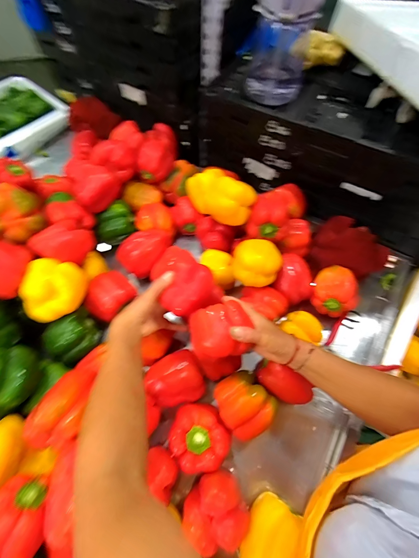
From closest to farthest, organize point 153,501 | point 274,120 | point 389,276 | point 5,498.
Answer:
point 153,501 → point 5,498 → point 274,120 → point 389,276

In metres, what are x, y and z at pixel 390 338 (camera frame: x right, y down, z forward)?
(0.384, 0.127, 0.539)

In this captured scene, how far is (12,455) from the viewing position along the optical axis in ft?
1.143

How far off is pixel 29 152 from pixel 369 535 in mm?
1130

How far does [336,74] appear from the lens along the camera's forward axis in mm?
576

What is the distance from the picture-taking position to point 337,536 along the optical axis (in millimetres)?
173

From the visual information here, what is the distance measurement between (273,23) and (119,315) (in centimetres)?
56.2

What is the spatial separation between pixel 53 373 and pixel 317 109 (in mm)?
731

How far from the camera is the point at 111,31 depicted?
580 millimetres

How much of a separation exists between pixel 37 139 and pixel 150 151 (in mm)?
523

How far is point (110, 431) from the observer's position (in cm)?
25.5

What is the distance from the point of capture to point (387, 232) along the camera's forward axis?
577mm

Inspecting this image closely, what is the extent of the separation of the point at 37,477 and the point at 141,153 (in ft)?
1.994

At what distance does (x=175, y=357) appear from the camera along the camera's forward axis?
17.63 inches

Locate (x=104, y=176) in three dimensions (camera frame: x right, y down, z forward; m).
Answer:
(-0.222, -0.218, 0.540)

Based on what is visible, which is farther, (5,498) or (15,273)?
(15,273)

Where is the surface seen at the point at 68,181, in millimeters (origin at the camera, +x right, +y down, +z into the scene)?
(-366, -253, 661)

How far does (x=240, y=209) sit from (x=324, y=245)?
0.226 meters

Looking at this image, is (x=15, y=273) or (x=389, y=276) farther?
(x=389, y=276)

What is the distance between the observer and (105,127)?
31.10 inches

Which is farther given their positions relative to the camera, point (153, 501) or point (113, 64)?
point (113, 64)

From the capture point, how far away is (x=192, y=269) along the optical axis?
41.0 cm

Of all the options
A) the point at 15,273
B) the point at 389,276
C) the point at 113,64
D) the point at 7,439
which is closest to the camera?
the point at 7,439
